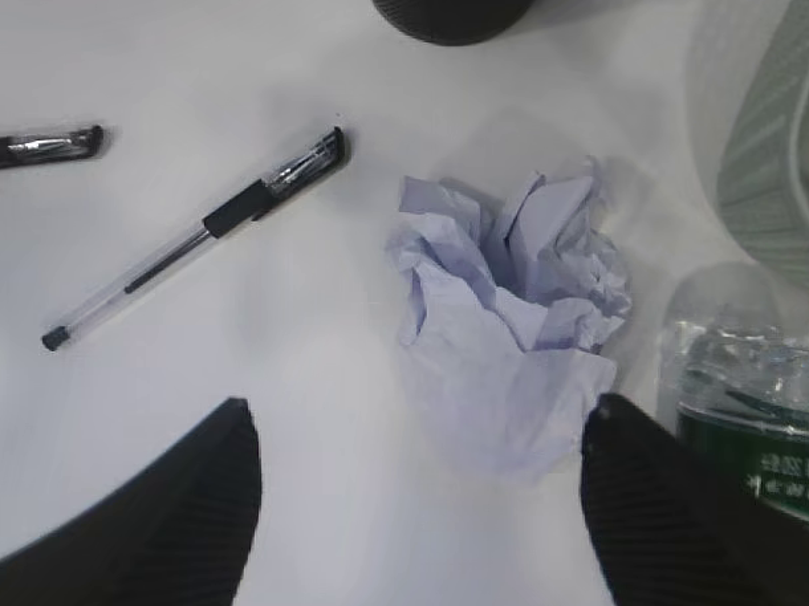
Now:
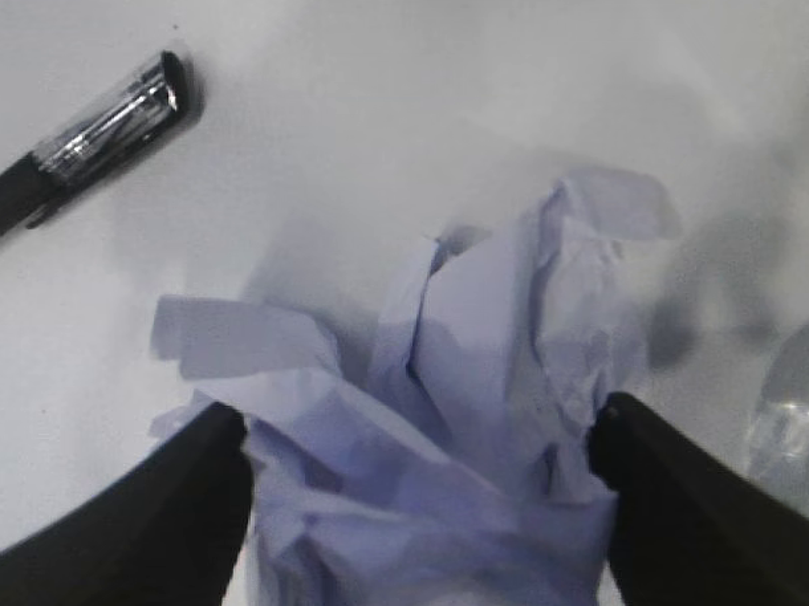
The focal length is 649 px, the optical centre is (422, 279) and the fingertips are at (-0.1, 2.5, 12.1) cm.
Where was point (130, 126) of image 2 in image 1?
[313, 166]
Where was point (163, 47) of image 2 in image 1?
[333, 124]
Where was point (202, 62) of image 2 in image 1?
[351, 132]
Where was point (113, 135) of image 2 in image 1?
[303, 171]
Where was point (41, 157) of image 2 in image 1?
[266, 180]
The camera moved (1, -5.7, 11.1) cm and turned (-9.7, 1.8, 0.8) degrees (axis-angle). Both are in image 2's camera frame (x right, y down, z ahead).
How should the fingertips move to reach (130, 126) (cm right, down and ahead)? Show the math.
In image 1: (313, 166)
Lens distortion: small
With the camera's turn undone = (313, 166) rotated by (9.7, -1.8, -0.8) degrees = (284, 49)
Parallax in x = 284 - 130 = 154 px
Pixels from centre = 284 - 422 = -138 px
Depth = (focal length × move right - pixels from centre × move ahead) / parallax = (649 × 1 - (-138) × 11.1) / 154 = (649 - (-1531.8)) / 154 = 2180.8 / 154 = 14.2 cm
Right of the camera = (x - centre x) × depth / focal length = (130 - 422) × 14.2 / 649 = -6.4 cm
Down from the camera = (y - centre y) × depth / focal length = (126 - 279) × 14.2 / 649 = -3.3 cm
From the fingertips = (right, down, depth) - fingertips = (-6.4, -3.3, 14.2) - (-0.1, 2.5, 12.1) = (-6.3, -5.8, 2.1) cm
Would closing now pinch that exact spot? no
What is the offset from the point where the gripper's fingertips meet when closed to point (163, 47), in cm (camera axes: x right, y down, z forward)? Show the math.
In image 1: (333, 124)
Lens distortion: small
With the camera's turn undone = (333, 124) rotated by (9.7, -1.8, -0.8) degrees = (303, 2)
Parallax in x = 303 - 163 = 140 px
Pixels from centre = 303 - 422 = -119 px
Depth = (focal length × move right - pixels from centre × move ahead) / parallax = (649 × 1 - (-119) × 11.1) / 140 = (649 - (-1320.9)) / 140 = 1969.9 / 140 = 14.1 cm
Right of the camera = (x - centre x) × depth / focal length = (163 - 422) × 14.1 / 649 = -5.6 cm
Down from the camera = (y - centre y) × depth / focal length = (47 - 279) × 14.1 / 649 = -5.0 cm
From the fingertips = (right, down, depth) - fingertips = (-5.6, -5.0, 14.1) - (-0.1, 2.5, 12.1) = (-5.5, -7.5, 2.0) cm
Would closing now pinch that exact spot? no
